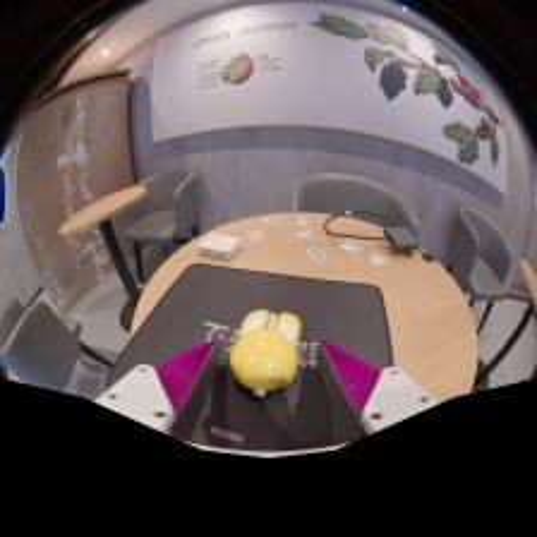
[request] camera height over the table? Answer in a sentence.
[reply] It's 19.5 cm up.
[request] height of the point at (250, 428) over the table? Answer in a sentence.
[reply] It's 0.0 cm up.
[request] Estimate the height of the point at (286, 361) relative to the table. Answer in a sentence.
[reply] Its height is 3.9 cm.
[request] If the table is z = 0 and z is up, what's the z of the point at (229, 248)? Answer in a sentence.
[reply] Its height is 1.7 cm.
